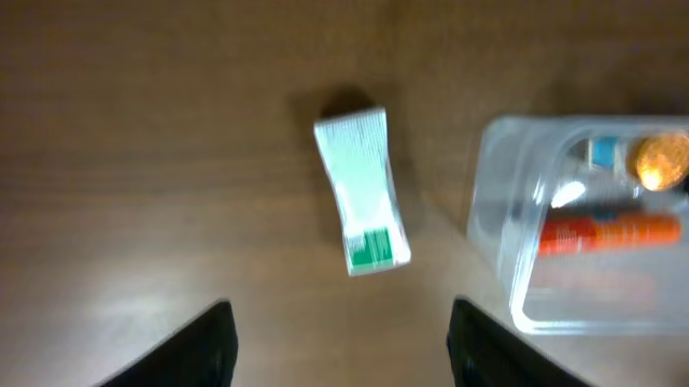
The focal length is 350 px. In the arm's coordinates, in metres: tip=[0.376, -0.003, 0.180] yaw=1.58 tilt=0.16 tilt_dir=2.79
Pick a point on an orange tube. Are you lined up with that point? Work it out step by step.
Orange tube: pixel (575, 234)
Going straight down, the gripper lands at: (332, 174)
Offset right in the picture: about 0.197 m
Offset up in the picture: about -0.054 m
Picture right, in the arm's axes = (cos(yaw), sin(yaw)) = (cos(1.58), sin(1.58)) = (-0.009, 1.000)
Picture up, in the arm's axes = (-sin(yaw), cos(yaw)) = (-1.000, -0.009)
Move = offset right * picture right + offset up * picture up = 0.197 * (-0.009, 1.000) + (-0.054) * (-1.000, -0.009) = (0.052, 0.197) m
Goal = tip + move = (0.376, -0.003) + (0.052, 0.197) = (0.428, 0.194) m
Length of the move = sqrt(0.052^2 + 0.197^2) = 0.204 m
Lined up (within 0.02 m)? 0.204 >= 0.02, so no
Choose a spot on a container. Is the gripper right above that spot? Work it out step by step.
Container: pixel (601, 291)
Going straight down, the gripper lands at: (332, 174)
Offset right in the picture: about 0.263 m
Offset up in the picture: about -0.130 m
Picture right, in the arm's axes = (cos(yaw), sin(yaw)) = (cos(1.58), sin(1.58)) = (-0.009, 1.000)
Picture up, in the arm's axes = (-sin(yaw), cos(yaw)) = (-1.000, -0.009)
Move = offset right * picture right + offset up * picture up = 0.263 * (-0.009, 1.000) + (-0.130) * (-1.000, -0.009) = (0.128, 0.264) m
Goal = tip + move = (0.376, -0.003) + (0.128, 0.264) = (0.504, 0.261) m
Length of the move = sqrt(0.128^2 + 0.264^2) = 0.293 m
Lined up (within 0.02 m)? 0.293 >= 0.02, so no
